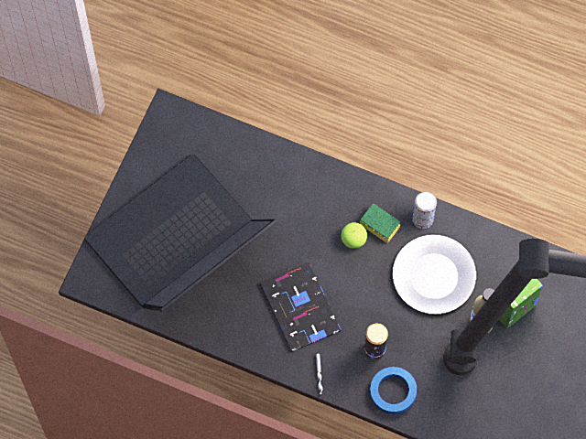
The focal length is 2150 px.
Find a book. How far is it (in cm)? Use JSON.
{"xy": [300, 306], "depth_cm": 533.1}
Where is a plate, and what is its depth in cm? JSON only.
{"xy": [434, 273], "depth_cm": 536.7}
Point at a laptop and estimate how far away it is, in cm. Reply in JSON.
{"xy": [174, 235], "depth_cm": 539.4}
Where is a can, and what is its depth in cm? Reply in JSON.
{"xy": [375, 341], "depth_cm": 517.1}
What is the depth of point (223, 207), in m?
5.420
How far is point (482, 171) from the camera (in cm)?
627.7
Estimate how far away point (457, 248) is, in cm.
537.8
